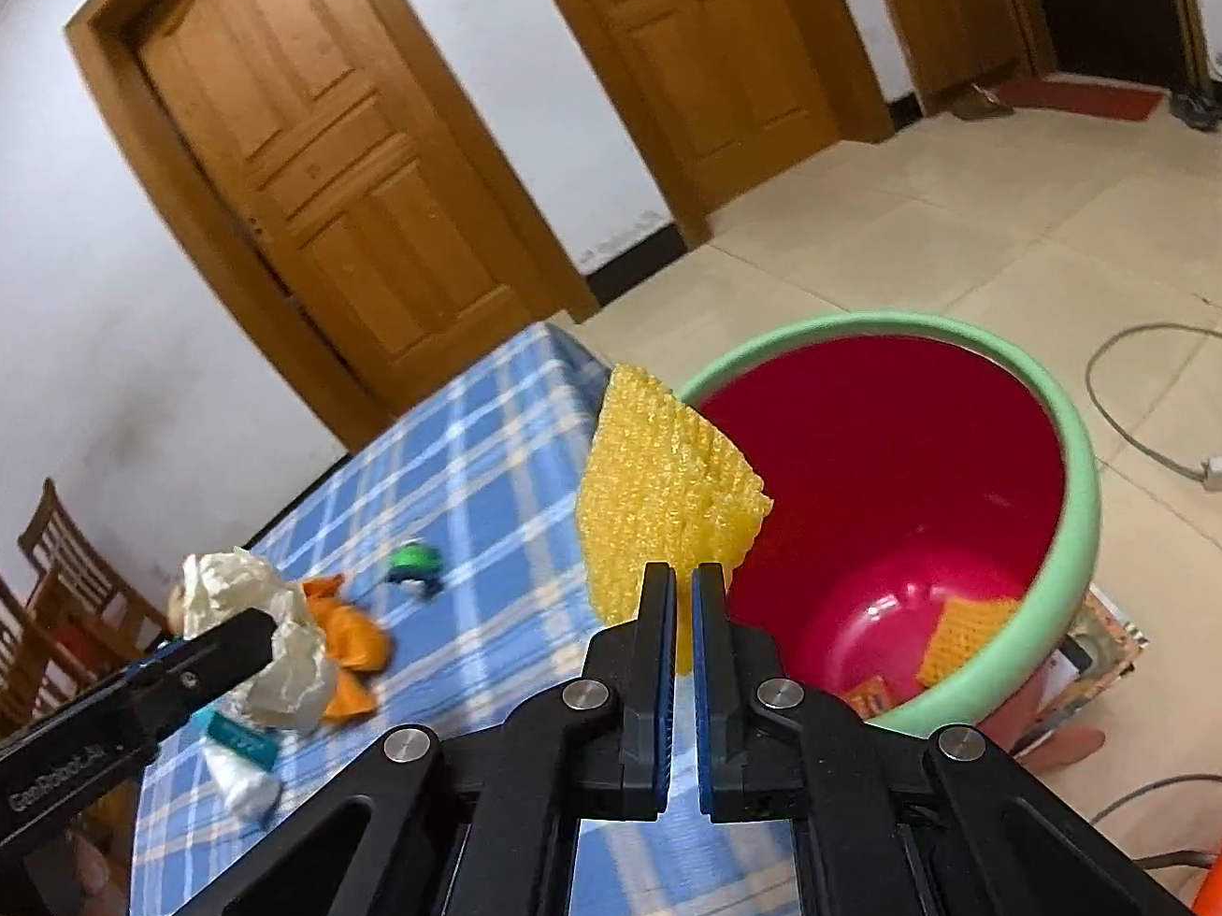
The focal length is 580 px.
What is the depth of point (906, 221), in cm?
144.6
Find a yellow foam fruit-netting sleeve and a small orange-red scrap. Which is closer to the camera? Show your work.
Yellow foam fruit-netting sleeve: at (659, 502), depth: about 13.0 cm
Small orange-red scrap: at (874, 695), depth: about 37.6 cm
Depths: 13.0 < 37.6
Closer to the camera: yellow foam fruit-netting sleeve
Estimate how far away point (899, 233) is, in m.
1.410
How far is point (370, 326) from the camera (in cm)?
182.5
